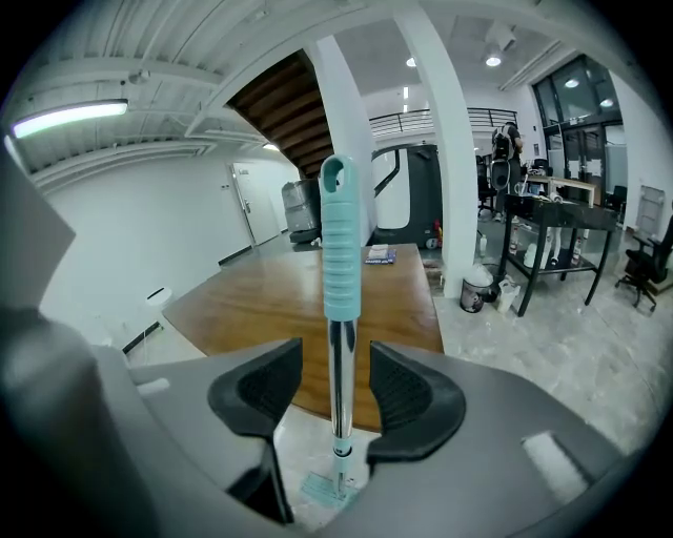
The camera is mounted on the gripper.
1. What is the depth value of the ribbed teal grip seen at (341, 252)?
The depth is 84mm.
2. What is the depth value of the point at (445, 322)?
The depth is 1029mm.
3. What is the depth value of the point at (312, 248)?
The depth is 2287mm.
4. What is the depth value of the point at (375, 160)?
The depth is 1381mm.
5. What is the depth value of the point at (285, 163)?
The depth is 4332mm.
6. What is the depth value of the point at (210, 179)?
The depth is 2381mm.
